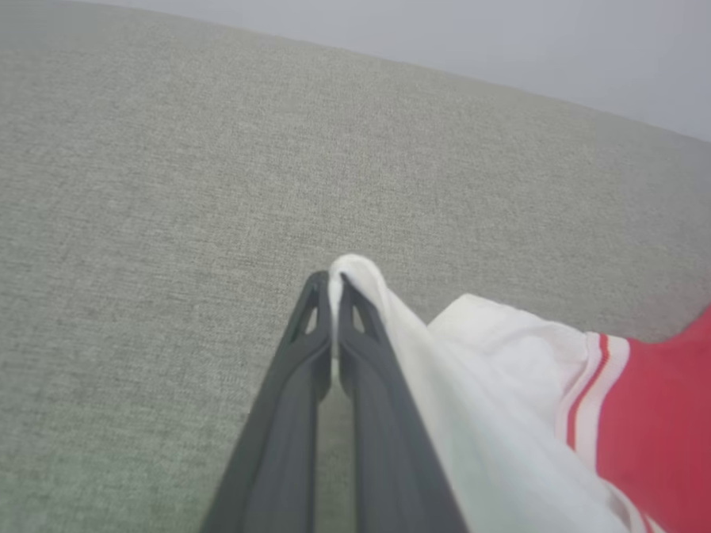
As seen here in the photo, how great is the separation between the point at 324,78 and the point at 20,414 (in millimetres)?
271

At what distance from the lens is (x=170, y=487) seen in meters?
0.119

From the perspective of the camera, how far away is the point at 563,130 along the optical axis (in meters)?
0.310

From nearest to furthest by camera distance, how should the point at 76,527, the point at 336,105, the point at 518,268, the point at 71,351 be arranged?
1. the point at 76,527
2. the point at 71,351
3. the point at 518,268
4. the point at 336,105

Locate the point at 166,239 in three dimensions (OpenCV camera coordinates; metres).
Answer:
(-0.083, -0.012, 0.168)

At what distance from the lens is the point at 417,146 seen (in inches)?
9.82

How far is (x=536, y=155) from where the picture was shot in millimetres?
272

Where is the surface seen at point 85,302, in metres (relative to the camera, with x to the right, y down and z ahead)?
(-0.103, 0.014, 0.144)

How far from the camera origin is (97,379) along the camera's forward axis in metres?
0.130

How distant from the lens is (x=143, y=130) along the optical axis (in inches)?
8.28

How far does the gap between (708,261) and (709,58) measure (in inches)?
19.85

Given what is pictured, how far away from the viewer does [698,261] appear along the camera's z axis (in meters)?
0.232

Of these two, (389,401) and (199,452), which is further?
(199,452)

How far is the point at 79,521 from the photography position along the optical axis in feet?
0.359

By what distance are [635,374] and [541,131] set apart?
0.204 metres

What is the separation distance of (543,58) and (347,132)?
451mm

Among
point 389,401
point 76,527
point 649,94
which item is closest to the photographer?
point 389,401

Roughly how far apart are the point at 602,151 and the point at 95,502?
36.7 centimetres

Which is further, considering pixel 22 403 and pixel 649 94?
pixel 649 94

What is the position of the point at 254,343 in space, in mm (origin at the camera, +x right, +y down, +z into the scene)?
(-38, 29, 148)

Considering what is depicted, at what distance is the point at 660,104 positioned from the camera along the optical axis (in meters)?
0.580

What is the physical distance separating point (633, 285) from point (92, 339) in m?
0.254

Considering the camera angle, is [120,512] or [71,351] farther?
[71,351]
